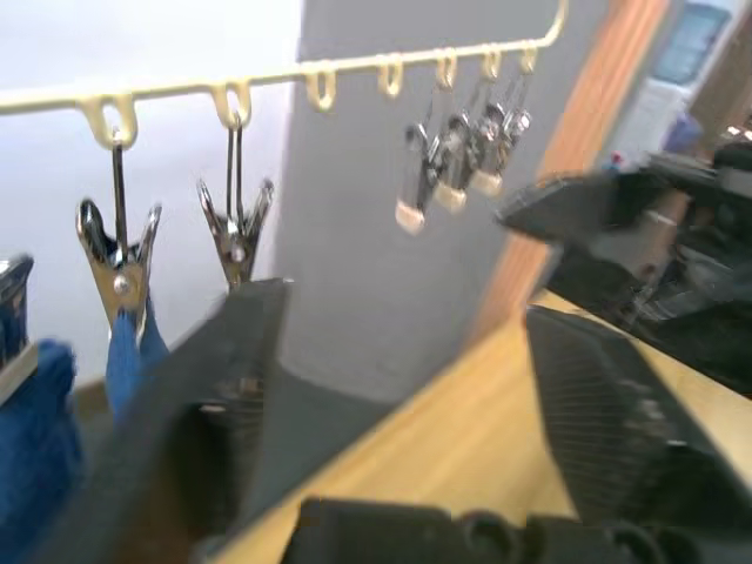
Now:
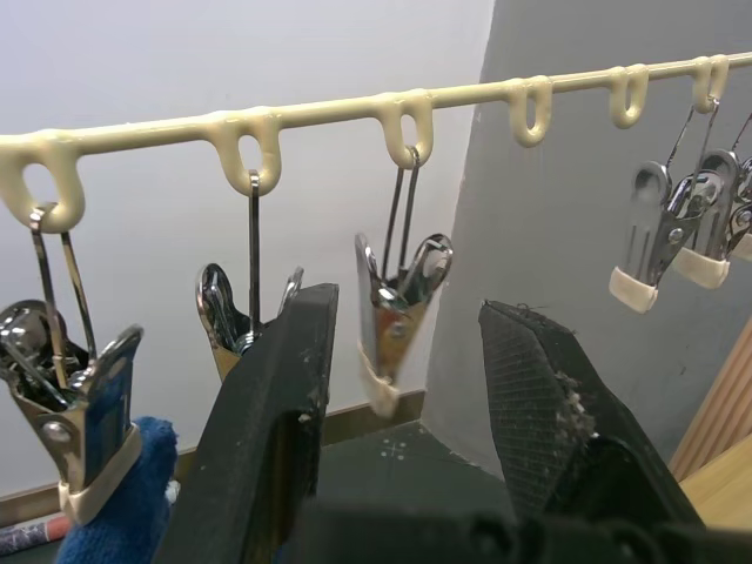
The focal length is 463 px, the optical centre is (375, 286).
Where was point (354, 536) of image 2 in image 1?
on the gripper
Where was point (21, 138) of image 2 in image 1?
out of view
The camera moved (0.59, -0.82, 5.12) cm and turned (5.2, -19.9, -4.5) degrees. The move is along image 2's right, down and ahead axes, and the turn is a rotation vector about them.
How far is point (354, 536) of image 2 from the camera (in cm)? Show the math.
In image 1: it moves with the camera, so can't triangulate
Depth by eye ≈ 4.8 cm
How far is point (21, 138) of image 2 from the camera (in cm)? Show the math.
In image 1: out of view, so can't triangulate
Depth by eye ≈ 11.1 cm
